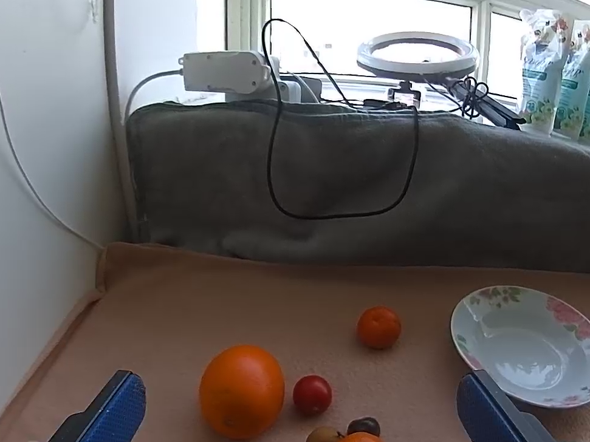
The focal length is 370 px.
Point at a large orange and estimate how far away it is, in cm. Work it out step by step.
Position in the image: (242, 386)
Opposite edges: (198, 392), (284, 392)
Span in the image = 284 - 198 = 86 px
Actual span ≈ 6.1 cm
Depth = focal length × actual span / span in the image = 370 × 6.1 / 86 = 26.2 cm
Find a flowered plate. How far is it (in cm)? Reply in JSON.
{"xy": [546, 356], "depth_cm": 31.8}
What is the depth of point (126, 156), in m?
0.418
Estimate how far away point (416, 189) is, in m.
0.392
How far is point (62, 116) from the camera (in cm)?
30.5
